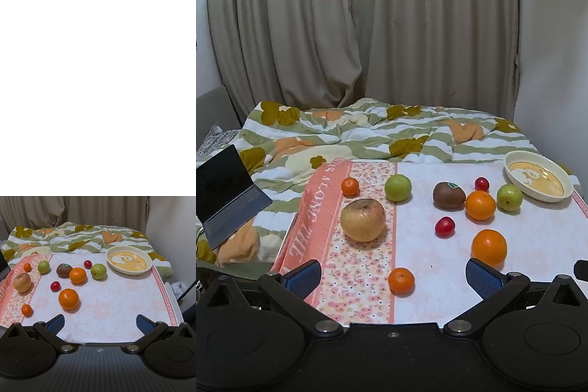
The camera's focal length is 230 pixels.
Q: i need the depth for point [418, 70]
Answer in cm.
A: 137.2 cm
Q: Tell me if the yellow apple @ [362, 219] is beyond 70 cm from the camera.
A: No
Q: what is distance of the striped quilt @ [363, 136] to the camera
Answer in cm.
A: 103.1 cm
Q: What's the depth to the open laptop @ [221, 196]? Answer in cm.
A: 72.4 cm
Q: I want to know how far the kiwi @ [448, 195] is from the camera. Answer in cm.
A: 40.0 cm
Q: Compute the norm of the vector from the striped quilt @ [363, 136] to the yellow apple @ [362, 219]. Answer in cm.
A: 77.8 cm
